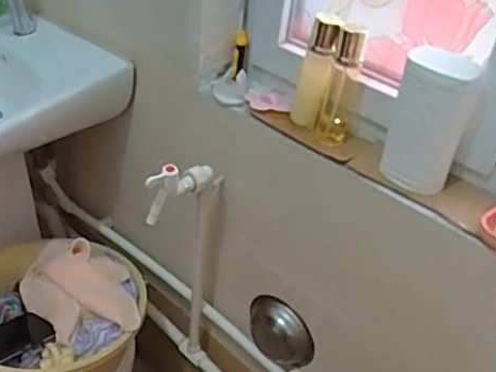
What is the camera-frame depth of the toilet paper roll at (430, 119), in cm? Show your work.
Edges: (450, 52), (412, 191)
True span across the view ≈ 18.9 cm
Span in the image = √((450 − 412)² + (191 − 52)²) = 144 px
Focal length ≈ 610 px
Distance from the camera = focal length × true span / span in the image = 610 × 18.9 / 144 = 80.1 cm
